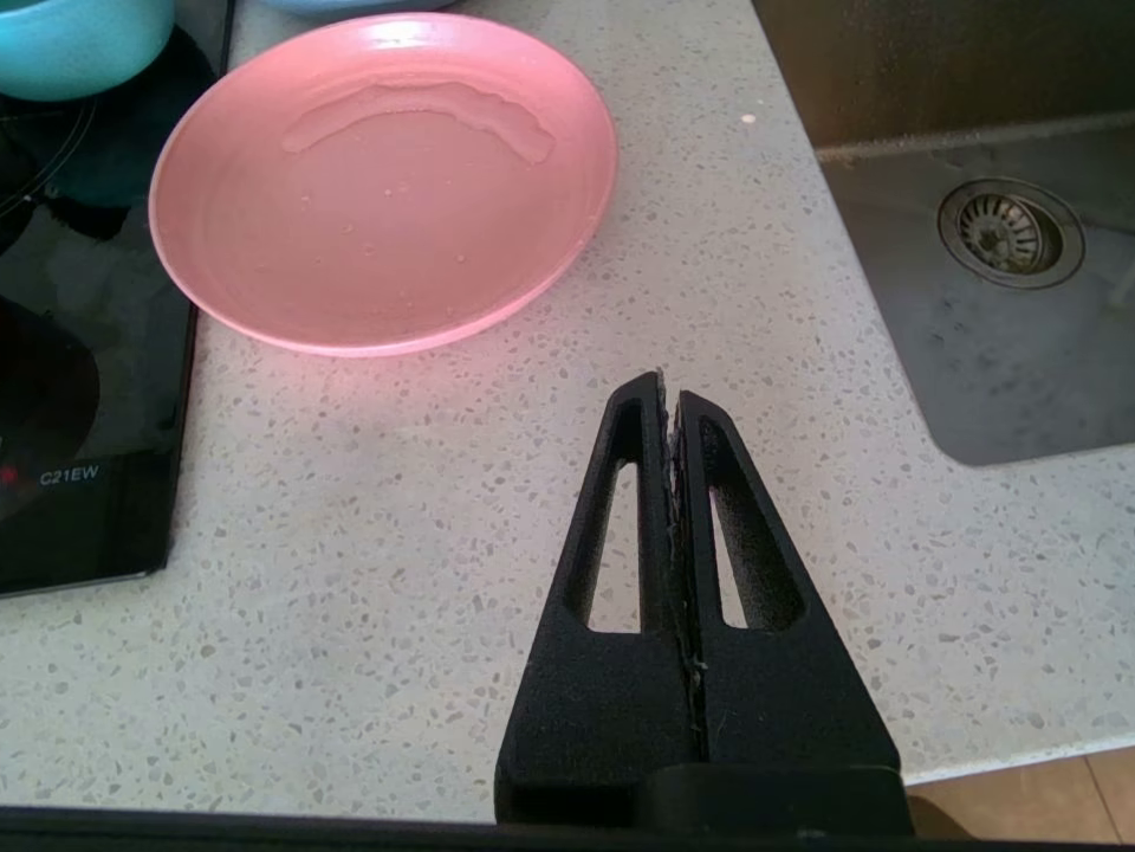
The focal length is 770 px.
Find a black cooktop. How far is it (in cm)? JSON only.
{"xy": [14, 504], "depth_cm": 29.0}
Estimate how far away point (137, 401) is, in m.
0.311
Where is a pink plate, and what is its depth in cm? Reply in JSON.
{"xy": [388, 167], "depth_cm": 37.1}
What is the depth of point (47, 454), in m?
0.300
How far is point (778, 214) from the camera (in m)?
0.343
